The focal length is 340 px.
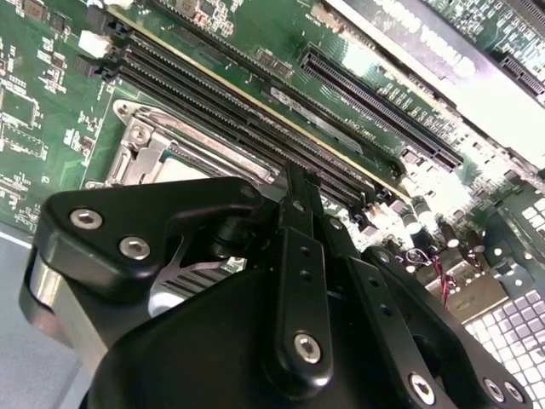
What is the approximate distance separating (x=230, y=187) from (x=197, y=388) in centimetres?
6.6

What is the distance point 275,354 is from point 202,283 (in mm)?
176

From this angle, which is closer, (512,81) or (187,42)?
(512,81)

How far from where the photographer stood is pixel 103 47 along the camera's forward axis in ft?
0.420

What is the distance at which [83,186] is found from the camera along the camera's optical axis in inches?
7.52

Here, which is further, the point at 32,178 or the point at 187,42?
the point at 32,178

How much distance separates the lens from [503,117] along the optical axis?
3.22 inches

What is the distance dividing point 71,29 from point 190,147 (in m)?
0.069

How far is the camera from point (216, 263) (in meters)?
0.108

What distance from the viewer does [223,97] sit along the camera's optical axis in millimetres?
152

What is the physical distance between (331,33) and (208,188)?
0.084 meters

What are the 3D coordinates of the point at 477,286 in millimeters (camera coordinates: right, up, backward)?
(116, -47, -188)

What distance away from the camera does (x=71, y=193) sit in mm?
77

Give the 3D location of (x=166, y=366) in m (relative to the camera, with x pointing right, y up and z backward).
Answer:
(-0.018, -0.027, -0.056)

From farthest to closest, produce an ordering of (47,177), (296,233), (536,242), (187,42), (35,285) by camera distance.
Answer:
1. (47,177)
2. (536,242)
3. (187,42)
4. (296,233)
5. (35,285)

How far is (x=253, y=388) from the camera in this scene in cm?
5.9

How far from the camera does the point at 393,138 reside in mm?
162

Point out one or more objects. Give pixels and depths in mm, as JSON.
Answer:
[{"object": "cover", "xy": [157, 157], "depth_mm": 167}]
